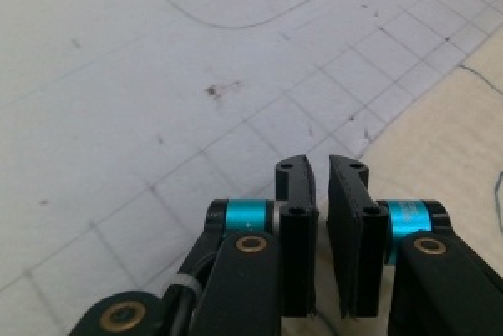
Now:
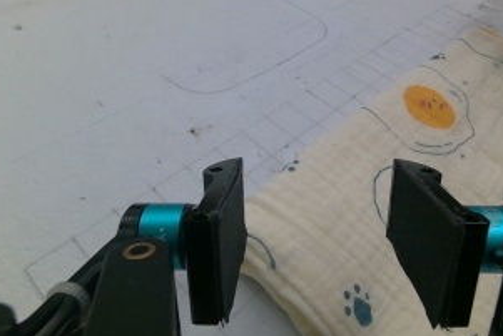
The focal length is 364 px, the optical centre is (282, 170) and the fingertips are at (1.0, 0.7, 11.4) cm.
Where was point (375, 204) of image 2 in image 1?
[502, 233]
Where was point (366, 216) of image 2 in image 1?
[491, 254]
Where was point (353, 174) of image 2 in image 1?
[460, 180]
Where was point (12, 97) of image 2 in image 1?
out of view
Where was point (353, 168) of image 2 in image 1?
[459, 169]
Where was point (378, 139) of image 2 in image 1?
[493, 119]
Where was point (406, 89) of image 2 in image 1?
out of view
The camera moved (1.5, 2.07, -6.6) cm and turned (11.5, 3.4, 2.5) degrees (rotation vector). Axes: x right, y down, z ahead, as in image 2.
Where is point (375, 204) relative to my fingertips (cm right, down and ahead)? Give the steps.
Same point in image 1: (502, 233)
Lens distortion: small
With the camera's turn undone = (502, 233) rotated by (-11.5, -3.4, -2.5) degrees = (488, 299)
Disparity in x = 488 − 375 = 113 px
Pixels from centre = 488 − 282 = 206 px
Depth = (focal length × move right − pixels from centre × move ahead) / disparity = (364 × 1.5 − 206 × (-6.6)) / 113 = (546 − (-1359.6)) / 113 = 1905.6 / 113 = 16.9 cm
Right of the camera = (x − centre x) × depth / focal length = (375 − 282) × 16.9 / 364 = 4.3 cm
Down from the camera = (y − centre y) × depth / focal length = (204 − 170) × 16.9 / 364 = 1.6 cm
Offset = (right, down, depth) − fingertips = (4.3, 1.6, 16.9) − (1.0, 0.7, 11.4) = (3.3, 0.9, 5.5) cm
Would closing now pinch that exact spot? no
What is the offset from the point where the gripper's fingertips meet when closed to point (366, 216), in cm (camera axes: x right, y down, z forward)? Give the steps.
Same point in image 1: (491, 254)
Lens distortion: small
With the camera's turn undone = (491, 254) rotated by (-11.5, -3.4, -2.5) degrees = (481, 322)
Disparity in x = 481 − 366 = 115 px
Pixels from centre = 481 − 282 = 199 px
Depth = (focal length × move right − pixels from centre × move ahead) / disparity = (364 × 1.5 − 199 × (-6.6)) / 115 = (546 − (-1313.4)) / 115 = 1859.4 / 115 = 16.2 cm
Right of the camera = (x − centre x) × depth / focal length = (366 − 282) × 16.2 / 364 = 3.7 cm
Down from the camera = (y − centre y) × depth / focal length = (216 − 170) × 16.2 / 364 = 2.0 cm
Offset = (right, down, depth) − fingertips = (3.7, 2.0, 16.2) − (1.0, 0.7, 11.4) = (2.7, 1.3, 4.8) cm
Would closing now pinch that exact spot? no
